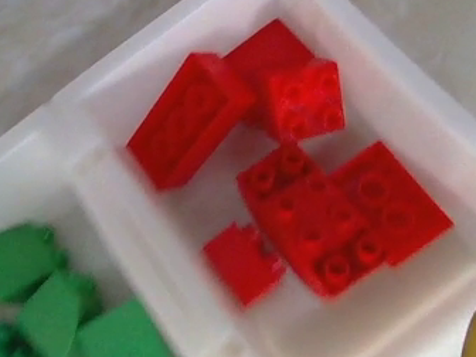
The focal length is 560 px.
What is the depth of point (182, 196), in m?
0.28
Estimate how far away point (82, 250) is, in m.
0.29
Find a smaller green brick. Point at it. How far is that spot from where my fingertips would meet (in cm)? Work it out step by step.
Where the fingertips would meet: at (185, 334), depth ~ 9.4 cm
Smaller green brick: at (17, 257), depth ~ 26.8 cm
Ahead = object depth - fingertip depth = 26.8 - 9.4 = 17.4 cm
Right of the fingertips ~ -7.9 cm
Down from the fingertips ~ 2.7 cm
Distance = sqrt(ahead**2 + right**2 + down**2) = sqrt(17.4**2 + (-7.9)**2 + 2.7**2) = 19.3 cm
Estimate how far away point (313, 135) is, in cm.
25.1
